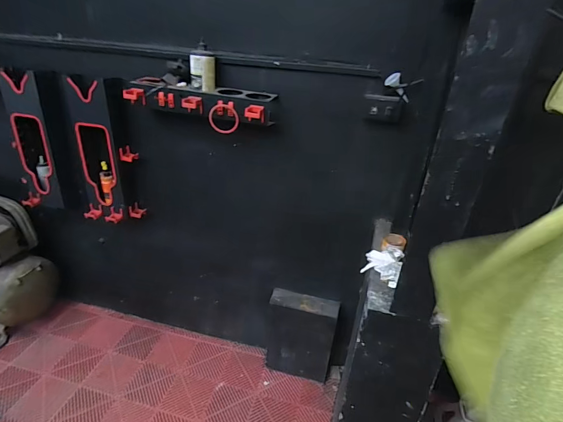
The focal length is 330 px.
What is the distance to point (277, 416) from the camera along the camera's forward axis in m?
1.436

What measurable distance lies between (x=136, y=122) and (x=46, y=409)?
4.059 ft

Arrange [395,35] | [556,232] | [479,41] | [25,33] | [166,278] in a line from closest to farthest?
[556,232] < [479,41] < [395,35] < [25,33] < [166,278]

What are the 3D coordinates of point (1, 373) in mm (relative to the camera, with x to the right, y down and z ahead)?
(-1262, 732, 1500)

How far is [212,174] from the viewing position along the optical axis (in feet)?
4.910

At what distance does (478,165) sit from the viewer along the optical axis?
24.73 inches

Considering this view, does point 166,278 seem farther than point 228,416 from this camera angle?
Yes

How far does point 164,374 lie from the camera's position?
1.566 m

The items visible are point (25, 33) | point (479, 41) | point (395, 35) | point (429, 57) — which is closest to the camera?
point (479, 41)

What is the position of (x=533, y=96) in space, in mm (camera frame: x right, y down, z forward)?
(722, -330, 954)

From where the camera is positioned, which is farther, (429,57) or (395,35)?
(395,35)

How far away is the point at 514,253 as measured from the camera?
39.9cm

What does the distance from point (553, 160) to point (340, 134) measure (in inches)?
25.81

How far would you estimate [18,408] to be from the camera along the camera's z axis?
1.369 m

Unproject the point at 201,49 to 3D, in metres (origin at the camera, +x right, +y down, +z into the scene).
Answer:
(-0.270, -0.546, 1.126)

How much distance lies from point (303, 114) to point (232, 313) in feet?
3.508

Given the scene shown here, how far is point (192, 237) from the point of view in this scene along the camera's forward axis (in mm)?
1601

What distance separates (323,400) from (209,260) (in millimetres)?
838

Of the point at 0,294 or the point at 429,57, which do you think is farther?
the point at 0,294

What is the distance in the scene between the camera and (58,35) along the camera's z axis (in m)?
1.332

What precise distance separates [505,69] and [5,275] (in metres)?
1.914

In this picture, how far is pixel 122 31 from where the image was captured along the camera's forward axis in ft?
4.200

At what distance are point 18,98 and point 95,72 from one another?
1.065 ft
